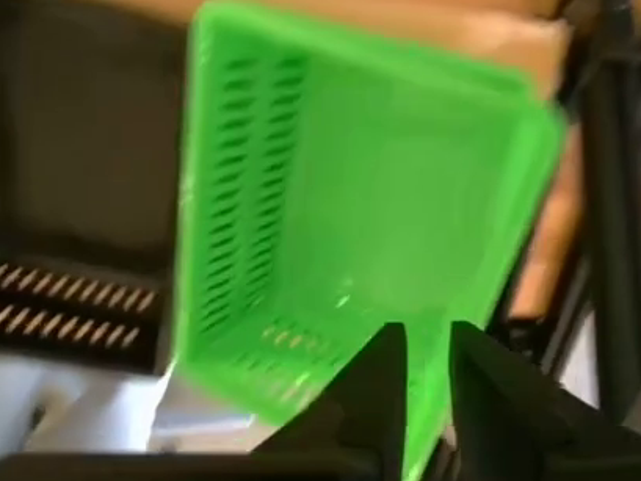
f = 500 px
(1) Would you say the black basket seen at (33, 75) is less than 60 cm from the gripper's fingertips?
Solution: yes
